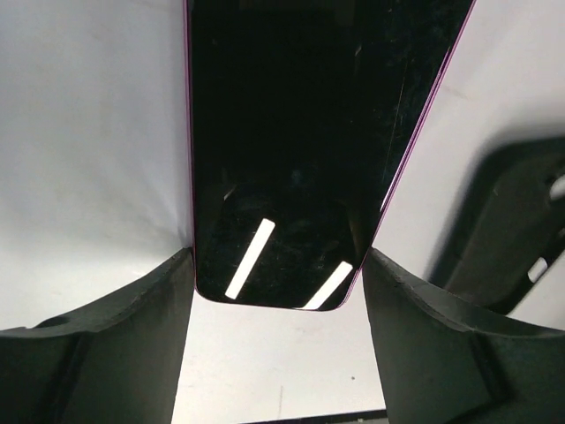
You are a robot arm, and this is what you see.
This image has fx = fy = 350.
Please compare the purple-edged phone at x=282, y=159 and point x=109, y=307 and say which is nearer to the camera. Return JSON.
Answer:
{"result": "point x=109, y=307"}
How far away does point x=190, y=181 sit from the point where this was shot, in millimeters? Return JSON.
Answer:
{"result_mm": 122}
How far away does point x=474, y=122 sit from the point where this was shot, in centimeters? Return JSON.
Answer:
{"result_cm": 13.3}
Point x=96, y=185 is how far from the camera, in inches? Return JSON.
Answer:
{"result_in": 4.6}
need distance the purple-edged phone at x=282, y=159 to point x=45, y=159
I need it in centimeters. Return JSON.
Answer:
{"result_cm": 7.4}
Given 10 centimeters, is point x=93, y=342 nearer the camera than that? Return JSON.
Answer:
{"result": true}
